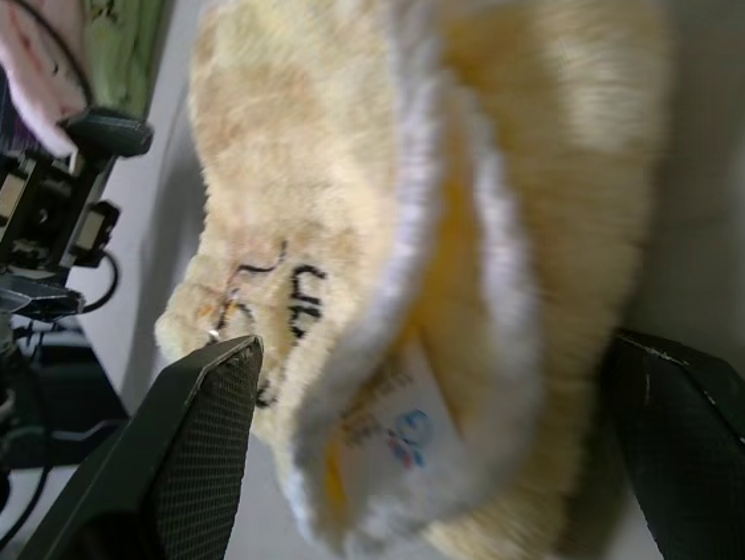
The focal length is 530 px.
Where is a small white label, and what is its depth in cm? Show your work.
Position in the image: (398, 433)
Opposite edges: (340, 450), (446, 407)
Size in pixels = sqrt((446 - 340)^2 + (450 - 407)^2) = 114 px
True size ≈ 2.0 cm
Distance = focal length * true size / size in pixels = 530 * 2.0 / 114 = 9.3 cm
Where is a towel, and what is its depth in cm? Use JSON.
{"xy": [443, 376], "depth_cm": 8.6}
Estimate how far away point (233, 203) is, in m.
0.17
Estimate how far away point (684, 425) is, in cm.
7.1
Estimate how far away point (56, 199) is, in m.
0.26
